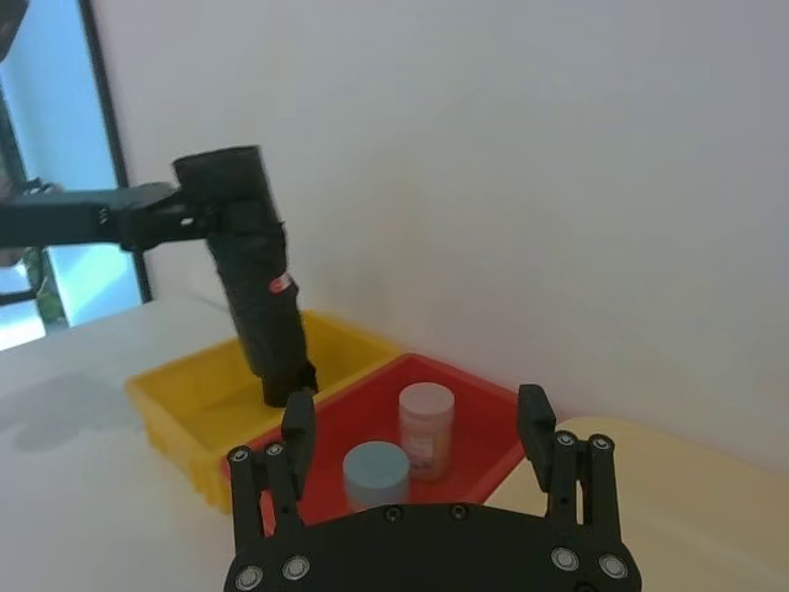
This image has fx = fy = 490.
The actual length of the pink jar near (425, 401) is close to 4 inches.
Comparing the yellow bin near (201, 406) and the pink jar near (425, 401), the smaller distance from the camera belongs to the pink jar.
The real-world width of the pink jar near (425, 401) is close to 2 inches.
